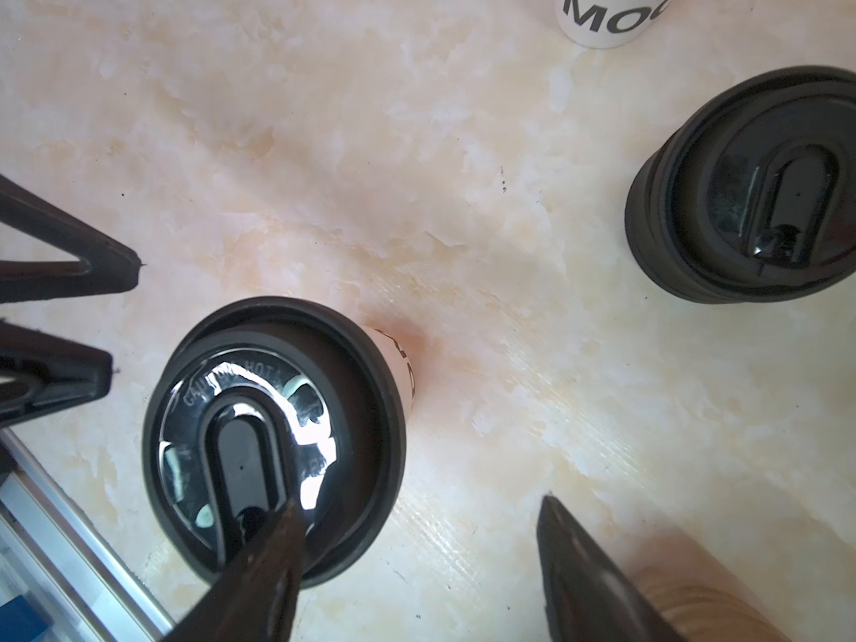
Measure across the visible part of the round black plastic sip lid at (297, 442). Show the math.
Actual size ~ 8.2 cm
Endpoints: (144, 432), (404, 449)
Size in pixels = sqrt((404 - 144)**2 + (449 - 432)**2) = 261 px
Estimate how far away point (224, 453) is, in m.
0.11
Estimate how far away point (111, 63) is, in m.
0.26
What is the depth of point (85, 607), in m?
0.26
